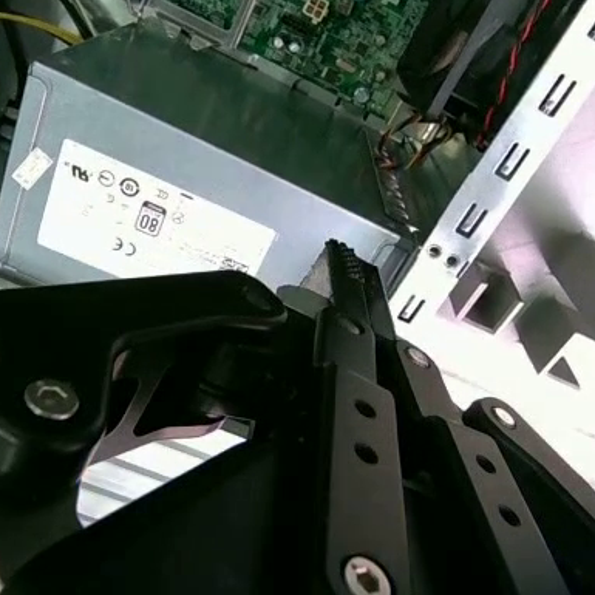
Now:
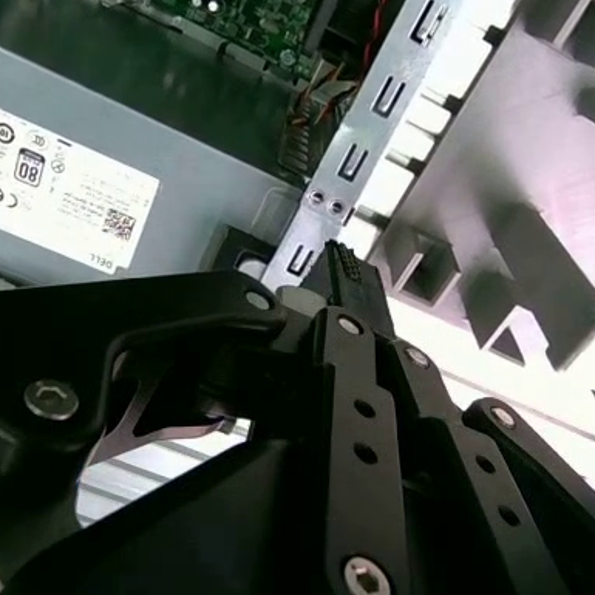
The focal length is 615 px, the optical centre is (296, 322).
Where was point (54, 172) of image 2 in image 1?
[174, 223]
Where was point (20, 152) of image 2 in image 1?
[143, 204]
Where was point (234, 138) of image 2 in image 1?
[342, 189]
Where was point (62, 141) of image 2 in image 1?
[185, 195]
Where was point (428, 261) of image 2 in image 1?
[490, 290]
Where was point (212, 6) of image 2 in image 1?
[293, 48]
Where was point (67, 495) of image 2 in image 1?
on the gripper
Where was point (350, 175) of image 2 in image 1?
[467, 232]
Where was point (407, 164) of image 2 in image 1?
hidden
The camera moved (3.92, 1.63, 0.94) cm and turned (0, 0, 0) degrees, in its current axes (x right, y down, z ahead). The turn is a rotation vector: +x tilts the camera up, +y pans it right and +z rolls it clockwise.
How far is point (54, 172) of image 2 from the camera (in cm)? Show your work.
In image 1: (174, 223)
Lens distortion: small
Corrected for the turn = (174, 223) rotated by (0, 0, 0) degrees = (174, 223)
Disparity in x = 174 − 54 = 120 px
Pixels from centre = 174 − 296 = -122 px
Depth = (focal length × move right − pixels from centre × move ahead) ÷ disparity = (615 × 3.92 − (-122) × 0.94) ÷ 120 = (2410.8 − (-114.68)) ÷ 120 = 2525.48 ÷ 120 = 21.0 cm
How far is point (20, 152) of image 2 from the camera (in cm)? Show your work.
In image 1: (143, 204)
Lens distortion: small
Corrected for the turn = (143, 204) rotated by (0, 0, 0) degrees = (143, 204)
Disparity in x = 143 − 20 = 123 px
Pixels from centre = 143 − 296 = -153 px
Depth = (focal length × move right − pixels from centre × move ahead) ÷ disparity = (615 × 3.92 − (-153) × 0.94) ÷ 123 = (2410.8 − (-143.82)) ÷ 123 = 2554.62 ÷ 123 = 20.8 cm
